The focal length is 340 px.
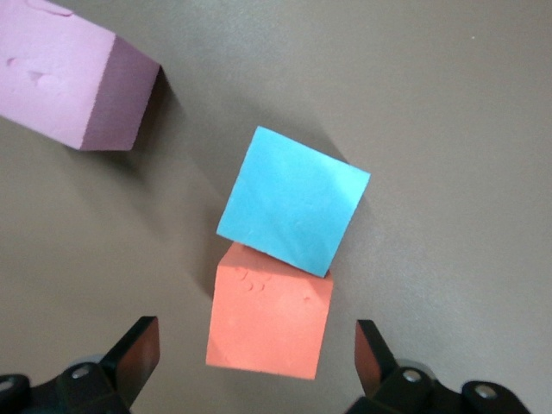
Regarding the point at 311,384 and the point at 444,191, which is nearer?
the point at 444,191

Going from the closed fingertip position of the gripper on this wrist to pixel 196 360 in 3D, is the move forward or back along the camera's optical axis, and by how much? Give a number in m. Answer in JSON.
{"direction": "forward", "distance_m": 0.087}

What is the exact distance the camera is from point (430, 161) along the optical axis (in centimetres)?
21.9

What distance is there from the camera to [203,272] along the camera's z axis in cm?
23.9

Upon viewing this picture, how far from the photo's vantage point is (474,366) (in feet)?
0.80

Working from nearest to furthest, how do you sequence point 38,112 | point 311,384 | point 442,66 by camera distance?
point 38,112 → point 442,66 → point 311,384

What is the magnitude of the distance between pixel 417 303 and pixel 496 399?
150 mm

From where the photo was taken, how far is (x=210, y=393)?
25.6 cm

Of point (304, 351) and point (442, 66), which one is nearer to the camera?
point (304, 351)

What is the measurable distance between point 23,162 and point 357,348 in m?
0.25

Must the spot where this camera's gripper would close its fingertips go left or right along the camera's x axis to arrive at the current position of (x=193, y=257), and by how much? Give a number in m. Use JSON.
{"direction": "left", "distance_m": 0.050}

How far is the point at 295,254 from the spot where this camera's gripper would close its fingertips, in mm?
45

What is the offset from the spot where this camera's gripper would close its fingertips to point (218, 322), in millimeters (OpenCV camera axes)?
(-22, -2, 17)

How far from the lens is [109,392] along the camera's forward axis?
8.9 cm

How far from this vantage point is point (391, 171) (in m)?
0.22

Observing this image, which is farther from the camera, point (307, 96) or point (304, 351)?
point (307, 96)

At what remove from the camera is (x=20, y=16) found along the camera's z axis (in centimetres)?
15.8

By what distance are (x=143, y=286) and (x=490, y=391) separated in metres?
0.22

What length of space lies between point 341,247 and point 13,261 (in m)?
0.24

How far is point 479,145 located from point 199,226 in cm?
19.5

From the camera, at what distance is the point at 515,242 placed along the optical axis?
226mm

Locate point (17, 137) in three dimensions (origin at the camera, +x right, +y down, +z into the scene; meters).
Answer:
(-0.179, -0.050, 0.228)

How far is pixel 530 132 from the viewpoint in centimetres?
21.3

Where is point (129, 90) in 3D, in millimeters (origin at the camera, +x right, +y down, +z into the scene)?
(-86, -69, 191)

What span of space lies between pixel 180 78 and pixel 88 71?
0.07 meters

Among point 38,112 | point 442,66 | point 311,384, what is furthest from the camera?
point 311,384

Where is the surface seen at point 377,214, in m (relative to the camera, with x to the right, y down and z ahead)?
(0.067, 0.002, 0.227)
